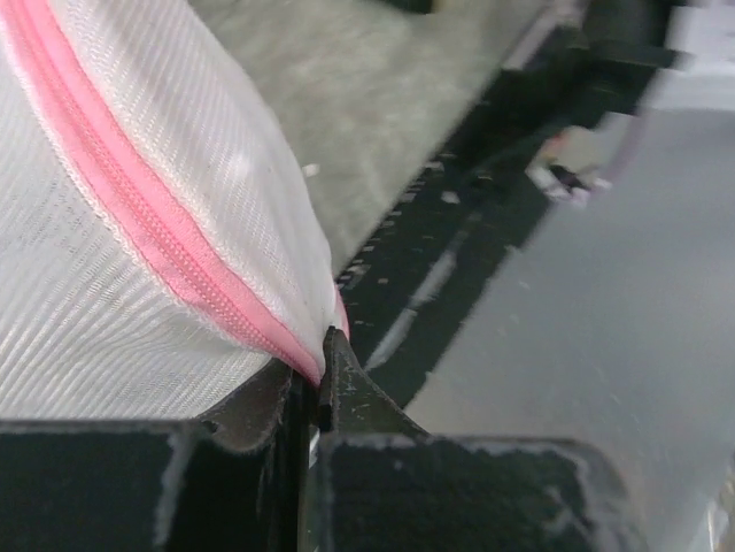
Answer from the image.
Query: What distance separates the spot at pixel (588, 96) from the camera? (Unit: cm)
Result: 38.1 cm
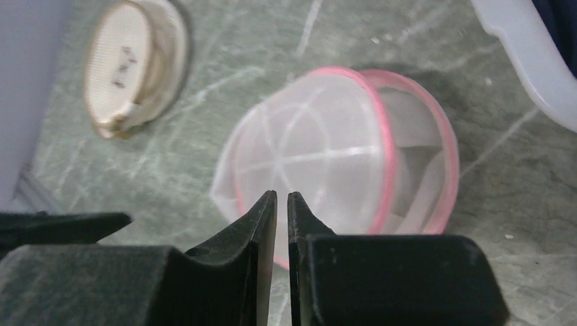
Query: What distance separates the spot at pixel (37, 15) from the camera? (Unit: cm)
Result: 51.0 cm
